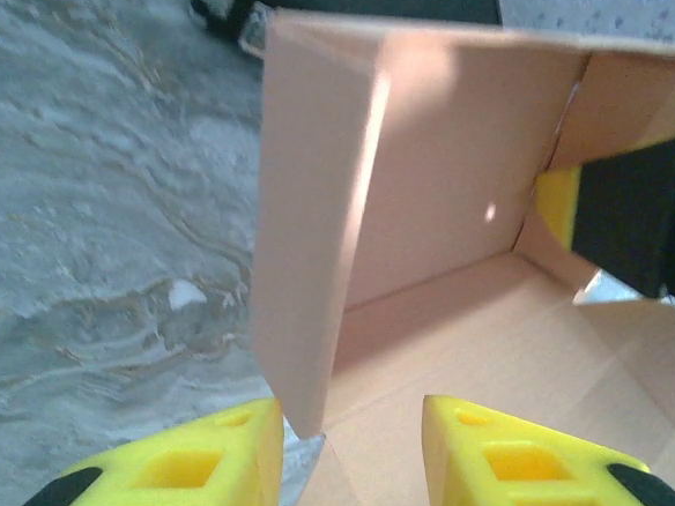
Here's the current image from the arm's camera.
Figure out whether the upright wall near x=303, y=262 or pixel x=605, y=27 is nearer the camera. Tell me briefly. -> The closer one is the upright wall near x=303, y=262.
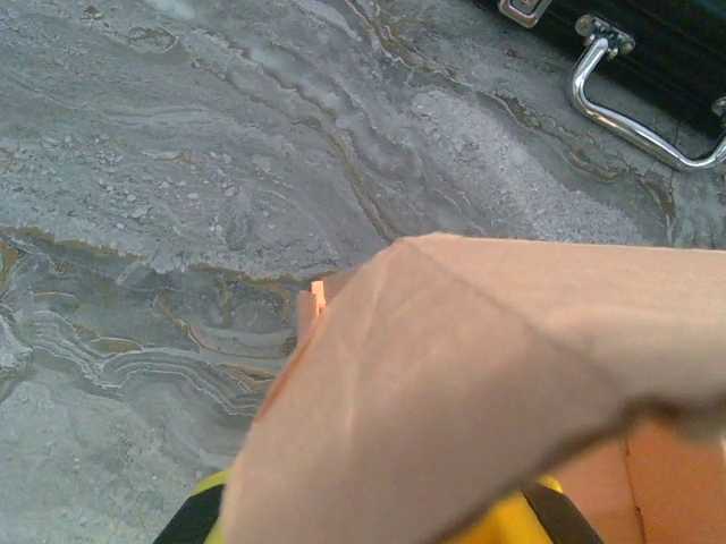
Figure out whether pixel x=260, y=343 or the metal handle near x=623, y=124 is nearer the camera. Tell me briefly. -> The closer one is pixel x=260, y=343.
